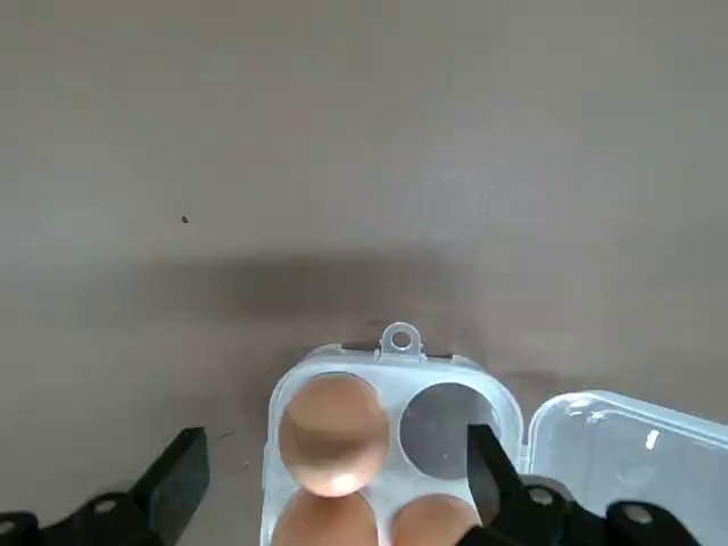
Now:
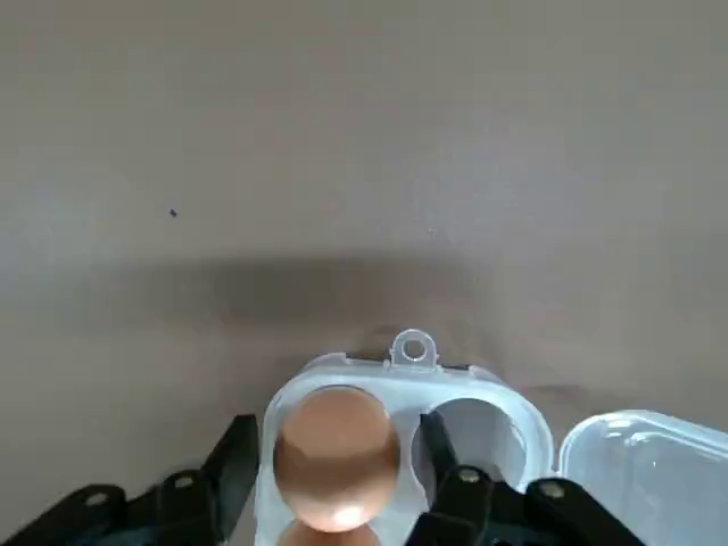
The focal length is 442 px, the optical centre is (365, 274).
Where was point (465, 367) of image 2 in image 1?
[448, 356]
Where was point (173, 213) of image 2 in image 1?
[184, 220]
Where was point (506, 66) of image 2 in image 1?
[484, 82]
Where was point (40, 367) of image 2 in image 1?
[63, 359]
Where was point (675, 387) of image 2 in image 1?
[636, 371]
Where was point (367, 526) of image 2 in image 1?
[359, 493]
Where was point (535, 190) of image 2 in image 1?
[511, 195]
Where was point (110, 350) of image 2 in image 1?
[127, 343]
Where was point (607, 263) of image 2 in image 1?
[576, 260]
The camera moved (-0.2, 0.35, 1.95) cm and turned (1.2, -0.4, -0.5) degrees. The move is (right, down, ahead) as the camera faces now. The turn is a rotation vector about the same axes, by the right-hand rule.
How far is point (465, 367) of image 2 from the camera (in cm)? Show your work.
Match in image 1: (448, 356)
Lens distortion: small
Without the rotation = (448, 356) rotated by (-1.2, 0.4, 0.5) degrees = (451, 366)
Disparity in x = 451 − 465 = -14 px
Pixels from centre = 451 − 365 = 86 px
Depth = (focal length × move right − pixels from centre × move ahead) ÷ disparity = (442 × (-0.2) − 86 × 1.95) ÷ (-14) = (-88.4 − 167.7) ÷ (-14) = -256.1 ÷ (-14) = 18.3 cm
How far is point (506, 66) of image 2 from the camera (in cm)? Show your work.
Match in image 1: (484, 82)
Lens distortion: small
Without the rotation = (484, 82) rotated by (-1.2, 0.4, 0.5) degrees = (488, 94)
Disparity in y = 94 − 66 = 28 px
Pixels from centre = 94 − 274 = -180 px
Depth = (focal length × move down − pixels from centre × move ahead) ÷ disparity = (442 × 0.35 − (-180) × 1.95) ÷ 28 = (154.7 − (-351)) ÷ 28 = 505.7 ÷ 28 = 18.1 cm
